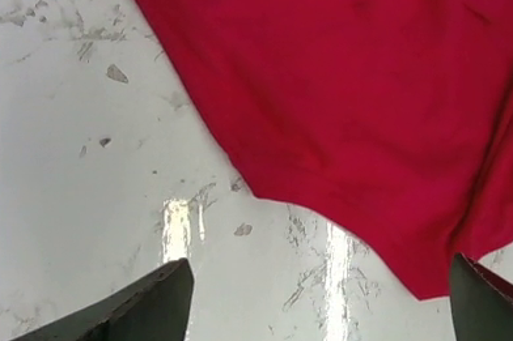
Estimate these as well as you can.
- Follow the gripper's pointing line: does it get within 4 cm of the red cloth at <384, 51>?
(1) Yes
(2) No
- 2
